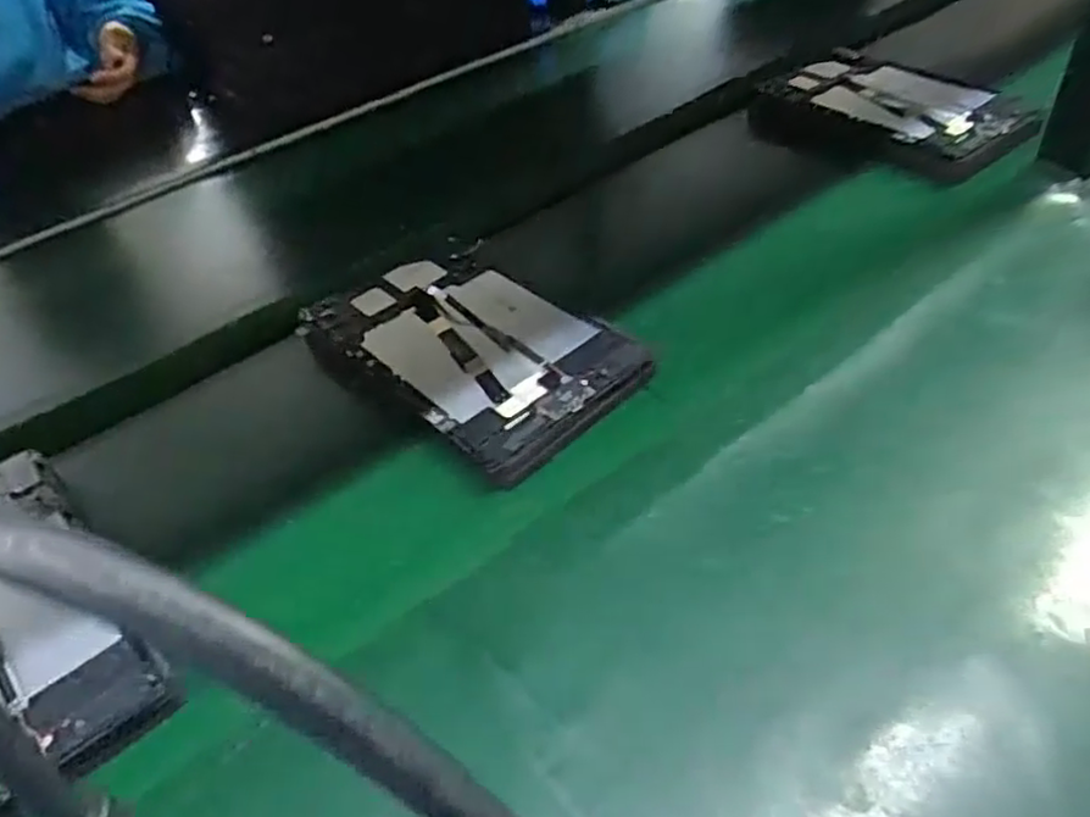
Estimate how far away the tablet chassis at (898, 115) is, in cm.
78.3
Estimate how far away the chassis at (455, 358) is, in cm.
59.3
